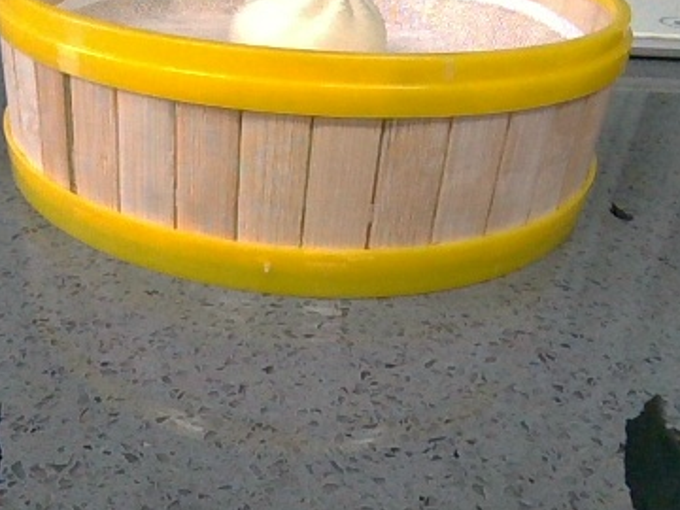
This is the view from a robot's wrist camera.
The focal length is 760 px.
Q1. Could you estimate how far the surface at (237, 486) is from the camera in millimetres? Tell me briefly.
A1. Depth: 150 mm.

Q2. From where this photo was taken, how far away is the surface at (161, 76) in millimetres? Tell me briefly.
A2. I'd estimate 184 mm.

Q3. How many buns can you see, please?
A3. One bun.

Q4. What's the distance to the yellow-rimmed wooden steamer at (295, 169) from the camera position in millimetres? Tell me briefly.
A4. 193 mm or so.

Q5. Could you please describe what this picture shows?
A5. A round wooden steamer with yellow bands sits on a speckled grey surface, with a pale pleated bun inside it.

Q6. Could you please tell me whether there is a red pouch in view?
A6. No, there isn't.

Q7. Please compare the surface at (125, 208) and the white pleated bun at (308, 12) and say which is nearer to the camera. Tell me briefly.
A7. The surface at (125, 208), I think.

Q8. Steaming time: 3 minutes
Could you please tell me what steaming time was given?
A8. The steaming time given is 3 minutes.

